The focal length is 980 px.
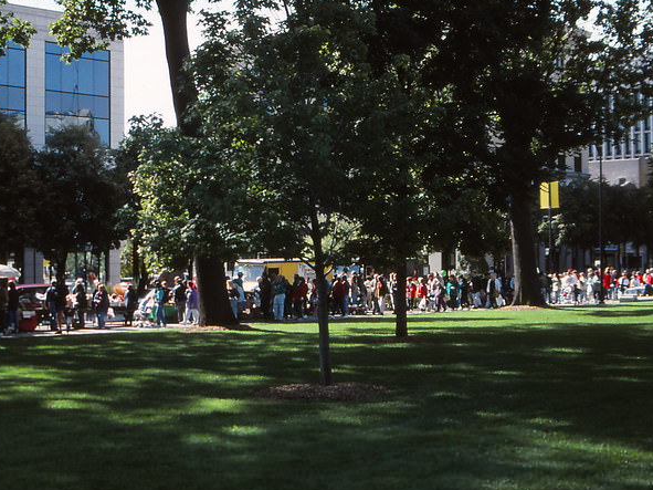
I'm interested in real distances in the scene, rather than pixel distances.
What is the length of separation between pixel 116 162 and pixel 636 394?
41.8 metres

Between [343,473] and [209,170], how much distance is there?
681 cm

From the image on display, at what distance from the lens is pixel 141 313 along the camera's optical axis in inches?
1596

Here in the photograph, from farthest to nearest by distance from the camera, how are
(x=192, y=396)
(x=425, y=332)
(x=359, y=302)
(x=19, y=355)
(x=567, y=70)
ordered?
(x=359, y=302), (x=567, y=70), (x=425, y=332), (x=19, y=355), (x=192, y=396)

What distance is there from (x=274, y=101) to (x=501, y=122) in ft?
39.8

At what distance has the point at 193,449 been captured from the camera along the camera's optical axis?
9056mm

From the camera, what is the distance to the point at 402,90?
679 inches

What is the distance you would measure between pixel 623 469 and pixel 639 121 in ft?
11.3

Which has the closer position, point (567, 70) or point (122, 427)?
point (122, 427)

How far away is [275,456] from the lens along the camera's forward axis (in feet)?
29.0

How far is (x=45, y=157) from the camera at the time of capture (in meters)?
50.1

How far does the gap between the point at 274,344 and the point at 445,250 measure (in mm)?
6204

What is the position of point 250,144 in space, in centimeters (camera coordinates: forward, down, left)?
(1393, -143, 108)

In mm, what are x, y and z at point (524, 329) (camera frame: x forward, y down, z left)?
(30267, 2525, -5901)

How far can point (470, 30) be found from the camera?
882 inches

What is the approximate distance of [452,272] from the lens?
6108 centimetres

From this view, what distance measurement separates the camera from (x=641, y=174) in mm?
6901

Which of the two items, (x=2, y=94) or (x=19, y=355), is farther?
(x=2, y=94)

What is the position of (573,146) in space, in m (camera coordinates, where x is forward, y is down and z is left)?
(26.54, -2.57, -6.44)

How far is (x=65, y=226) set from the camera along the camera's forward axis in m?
49.7

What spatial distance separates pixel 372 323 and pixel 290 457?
2769 centimetres

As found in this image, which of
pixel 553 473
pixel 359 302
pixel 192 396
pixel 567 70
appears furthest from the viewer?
pixel 359 302

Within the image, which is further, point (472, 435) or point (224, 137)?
point (224, 137)
